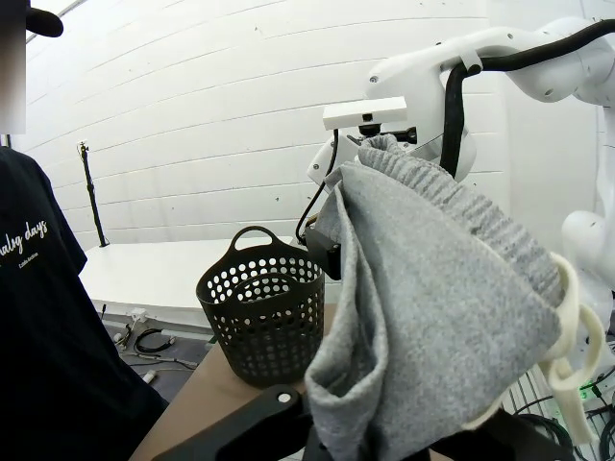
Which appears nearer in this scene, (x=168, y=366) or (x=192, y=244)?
(x=192, y=244)

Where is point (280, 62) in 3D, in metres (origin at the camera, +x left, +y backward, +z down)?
(0.134, -1.588, -0.863)

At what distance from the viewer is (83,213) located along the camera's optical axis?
207.1cm

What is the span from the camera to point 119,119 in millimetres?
1793

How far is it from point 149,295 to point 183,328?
1.26 m

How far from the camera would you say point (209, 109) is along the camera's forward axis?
5.578ft

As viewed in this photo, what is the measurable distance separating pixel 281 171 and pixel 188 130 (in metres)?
0.56

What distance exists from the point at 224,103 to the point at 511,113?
1426 millimetres

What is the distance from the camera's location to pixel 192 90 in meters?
1.68

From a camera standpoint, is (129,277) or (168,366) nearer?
(129,277)

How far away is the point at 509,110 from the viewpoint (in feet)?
4.47

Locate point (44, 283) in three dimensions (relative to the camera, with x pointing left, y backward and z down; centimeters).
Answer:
(38.1, -40.0, 7.0)

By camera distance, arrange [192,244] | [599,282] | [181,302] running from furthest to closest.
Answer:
[192,244]
[181,302]
[599,282]

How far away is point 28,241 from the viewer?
0.38 m

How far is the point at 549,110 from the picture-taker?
1.29m

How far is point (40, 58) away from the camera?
1.75m

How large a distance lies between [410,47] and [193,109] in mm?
1161
